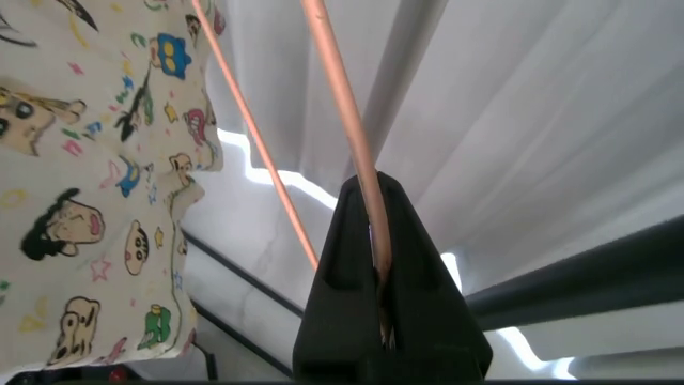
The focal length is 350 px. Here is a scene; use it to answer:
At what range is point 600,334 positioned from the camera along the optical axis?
744mm

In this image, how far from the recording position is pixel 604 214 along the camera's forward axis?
1.797 ft

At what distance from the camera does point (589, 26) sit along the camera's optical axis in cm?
39.3

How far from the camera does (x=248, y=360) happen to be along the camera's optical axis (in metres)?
0.955

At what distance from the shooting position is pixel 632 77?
40.1 centimetres

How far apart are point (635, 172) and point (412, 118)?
347mm

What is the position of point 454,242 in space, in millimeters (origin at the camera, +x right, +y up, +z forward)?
(284, -123, 831)

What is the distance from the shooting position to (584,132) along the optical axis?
1.564ft

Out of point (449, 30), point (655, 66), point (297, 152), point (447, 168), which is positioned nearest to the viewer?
point (655, 66)

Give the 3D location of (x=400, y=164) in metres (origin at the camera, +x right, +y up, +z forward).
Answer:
(0.140, 0.060, 0.765)

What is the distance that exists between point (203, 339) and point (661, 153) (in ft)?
3.451

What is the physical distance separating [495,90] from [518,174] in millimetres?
162

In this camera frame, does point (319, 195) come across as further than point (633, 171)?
Yes

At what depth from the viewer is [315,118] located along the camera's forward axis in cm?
86.3

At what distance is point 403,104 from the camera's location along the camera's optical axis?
0.643 m

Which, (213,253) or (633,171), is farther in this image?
(213,253)

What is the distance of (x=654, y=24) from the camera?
35.9cm

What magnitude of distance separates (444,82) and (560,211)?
0.302m

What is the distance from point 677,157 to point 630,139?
5.5 cm

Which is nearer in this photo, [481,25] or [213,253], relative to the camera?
[481,25]

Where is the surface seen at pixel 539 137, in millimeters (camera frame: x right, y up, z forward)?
(308, 82, 522)

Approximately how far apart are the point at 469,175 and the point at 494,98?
0.176 m

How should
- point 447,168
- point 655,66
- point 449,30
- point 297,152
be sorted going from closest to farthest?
point 655,66
point 449,30
point 447,168
point 297,152
